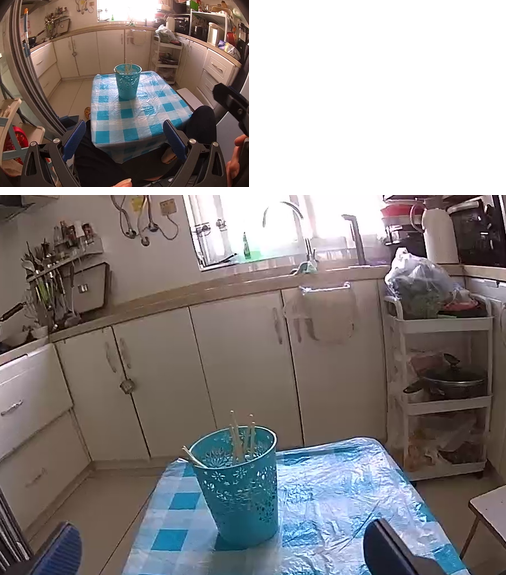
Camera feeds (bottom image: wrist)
Query: What does the teal perforated basket at (x=241, y=488) measure lengthwise? Roughly is fine. Reply in plain English.
Result: From one end to the other, the teal perforated basket at (x=241, y=488) is roughly 196 millimeters.
Query: narrower than 80 millimeters, the teal perforated basket at (x=241, y=488)? True or false?
Result: false
Query: depth of the white shelf cart at (x=442, y=406)
Roughly is fine. Reply in plain English.
Result: In camera coordinates, the white shelf cart at (x=442, y=406) has a depth of 1004 millimeters.
Query: How far from the camera would you say the teal perforated basket at (x=241, y=488) is? Roughly is fine. Reply in plain English.
Result: The distance between the lens and the teal perforated basket at (x=241, y=488) is 477 millimeters.
